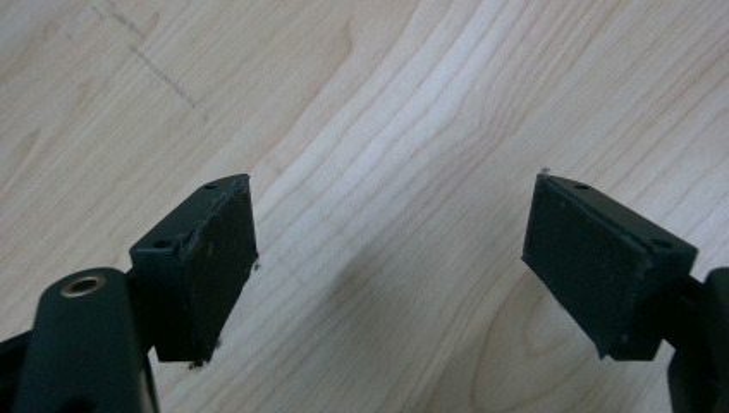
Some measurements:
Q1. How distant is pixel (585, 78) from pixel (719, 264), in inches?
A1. 2.6 inches

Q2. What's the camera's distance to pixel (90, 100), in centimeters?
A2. 18.0 centimeters or so.

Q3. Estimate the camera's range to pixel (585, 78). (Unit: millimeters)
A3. It's 125 millimeters away.

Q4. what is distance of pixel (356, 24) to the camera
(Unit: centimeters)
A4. I'd say 15.6 centimeters.

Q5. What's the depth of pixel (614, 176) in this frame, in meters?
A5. 0.112 meters or so.

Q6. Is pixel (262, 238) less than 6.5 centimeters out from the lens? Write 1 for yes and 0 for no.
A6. 0

